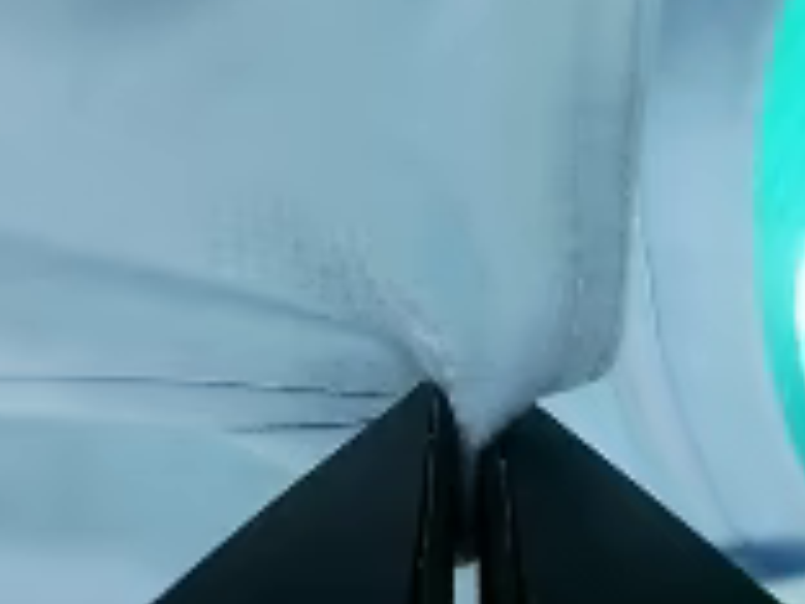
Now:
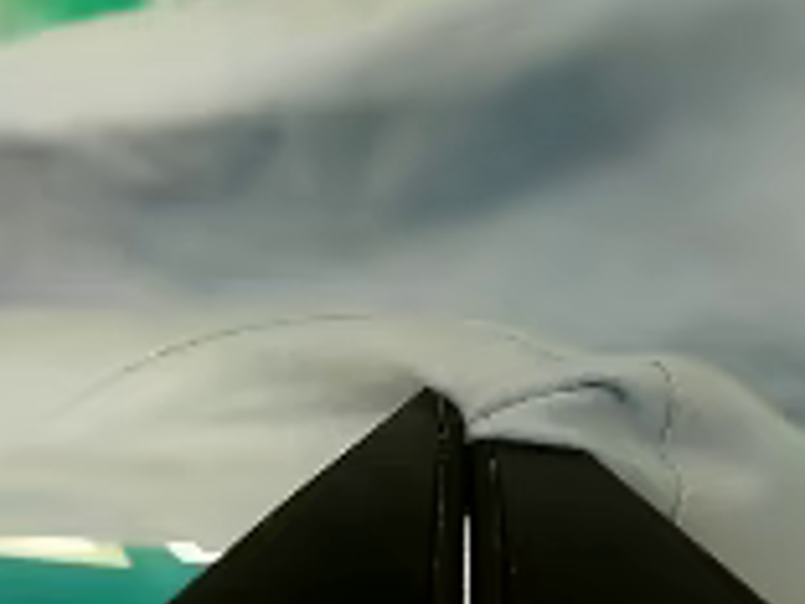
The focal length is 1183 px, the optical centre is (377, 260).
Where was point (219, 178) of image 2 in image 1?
out of view
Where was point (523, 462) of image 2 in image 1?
on the gripper
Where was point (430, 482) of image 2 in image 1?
on the gripper
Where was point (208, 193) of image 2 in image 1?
out of view
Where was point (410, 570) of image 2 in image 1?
on the gripper
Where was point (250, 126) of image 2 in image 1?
out of view
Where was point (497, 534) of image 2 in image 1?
on the gripper
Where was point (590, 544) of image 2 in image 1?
on the gripper
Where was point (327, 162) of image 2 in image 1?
out of view
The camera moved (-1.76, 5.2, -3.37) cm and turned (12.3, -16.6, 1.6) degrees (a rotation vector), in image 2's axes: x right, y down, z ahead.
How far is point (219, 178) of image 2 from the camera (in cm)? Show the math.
In image 1: out of view, so can't triangulate
Estimated depth ≈ 27.1 cm
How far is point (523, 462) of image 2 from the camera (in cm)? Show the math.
In image 1: it moves with the camera, so can't triangulate
Estimated depth ≈ 14.2 cm
